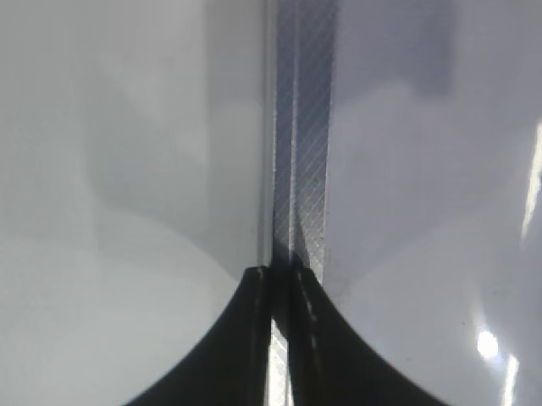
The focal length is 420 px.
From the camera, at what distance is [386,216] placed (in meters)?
0.135

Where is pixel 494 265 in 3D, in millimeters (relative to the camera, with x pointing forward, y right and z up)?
(145, 77, -26)

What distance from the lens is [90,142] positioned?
118 millimetres

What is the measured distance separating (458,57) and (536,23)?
0.027 metres

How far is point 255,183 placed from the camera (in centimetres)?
12.9

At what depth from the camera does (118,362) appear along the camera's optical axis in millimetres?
137

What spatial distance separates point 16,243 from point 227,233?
0.061 metres

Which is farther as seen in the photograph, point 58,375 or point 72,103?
point 58,375

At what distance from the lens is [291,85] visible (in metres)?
0.119

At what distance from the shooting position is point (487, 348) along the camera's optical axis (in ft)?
0.499

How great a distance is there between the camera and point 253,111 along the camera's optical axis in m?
0.123

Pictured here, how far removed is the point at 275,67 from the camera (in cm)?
11.9

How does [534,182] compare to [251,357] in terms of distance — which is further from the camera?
[534,182]

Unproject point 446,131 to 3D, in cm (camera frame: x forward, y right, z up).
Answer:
(13.2, 5.5, 1.8)

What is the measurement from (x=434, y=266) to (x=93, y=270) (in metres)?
0.110

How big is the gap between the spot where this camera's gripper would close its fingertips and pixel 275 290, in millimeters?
5

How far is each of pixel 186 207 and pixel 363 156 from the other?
57 millimetres

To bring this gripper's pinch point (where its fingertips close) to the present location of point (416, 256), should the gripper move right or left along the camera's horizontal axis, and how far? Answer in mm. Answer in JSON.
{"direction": "right", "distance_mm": 46}

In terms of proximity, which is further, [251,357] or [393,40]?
[393,40]

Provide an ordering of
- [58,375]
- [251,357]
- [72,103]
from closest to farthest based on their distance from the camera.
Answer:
[251,357], [72,103], [58,375]

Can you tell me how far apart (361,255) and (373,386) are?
0.073 metres

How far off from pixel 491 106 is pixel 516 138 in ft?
0.047

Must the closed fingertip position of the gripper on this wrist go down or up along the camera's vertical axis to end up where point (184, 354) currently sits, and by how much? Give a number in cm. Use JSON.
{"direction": "down", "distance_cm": 2.5}

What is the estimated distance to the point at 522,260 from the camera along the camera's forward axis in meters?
0.146

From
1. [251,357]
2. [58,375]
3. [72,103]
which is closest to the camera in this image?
[251,357]

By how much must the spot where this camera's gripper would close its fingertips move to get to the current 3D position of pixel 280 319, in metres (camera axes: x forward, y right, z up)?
(0.006, 0.001, -0.008)

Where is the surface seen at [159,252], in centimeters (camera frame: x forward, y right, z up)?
(13.0, -3.5, -2.0)
